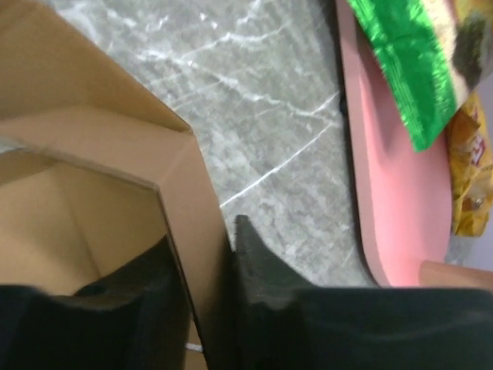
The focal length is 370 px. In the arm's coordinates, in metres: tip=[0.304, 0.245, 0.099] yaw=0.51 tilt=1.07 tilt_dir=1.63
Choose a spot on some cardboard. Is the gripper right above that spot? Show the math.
Cardboard: pixel (123, 173)
Spot straight below the gripper: (128, 213)
Error right in the image: about -0.048 m
Error up in the image: about 0.018 m
Image right, in the arm's axes = (cos(yaw), sin(yaw)) = (cos(0.51), sin(0.51)) = (0.873, 0.488)
Image up, in the arm's axes = (-sin(yaw), cos(yaw)) = (-0.488, 0.873)
Move = error right * image right + error up * image up = -0.048 * (0.873, 0.488) + 0.018 * (-0.488, 0.873) = (-0.051, -0.008) m
Target = tip + move = (0.304, 0.245) + (-0.051, -0.008) = (0.253, 0.237) m
Length of the move = sqrt((-0.051)^2 + (-0.008)^2) = 0.052 m
Lined up (within 0.02 m)? 0.052 >= 0.02, so no
